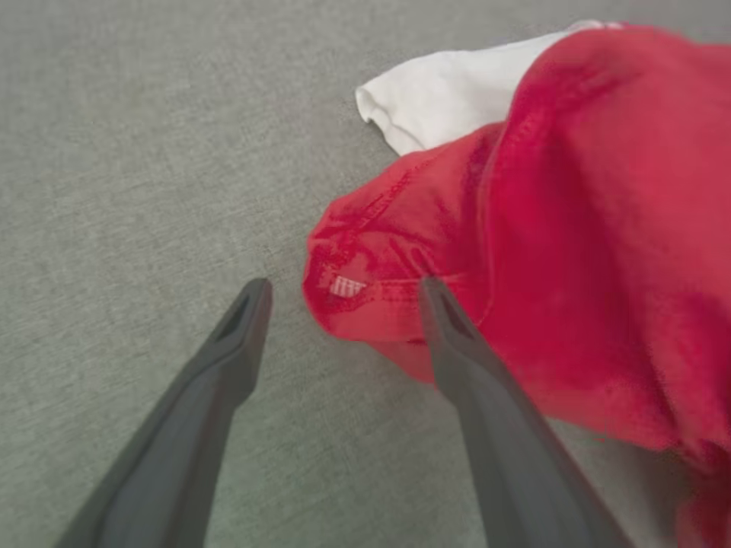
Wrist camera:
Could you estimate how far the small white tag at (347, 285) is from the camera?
12.4 cm
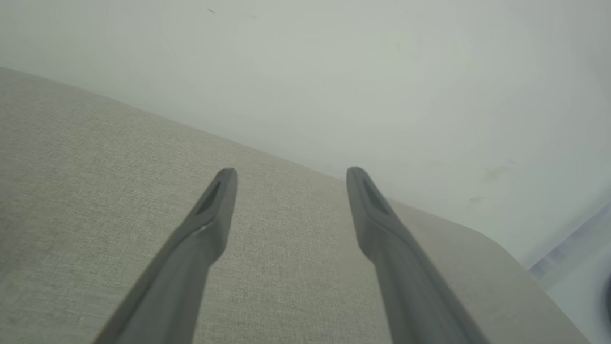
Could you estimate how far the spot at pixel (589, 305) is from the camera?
93.1 cm
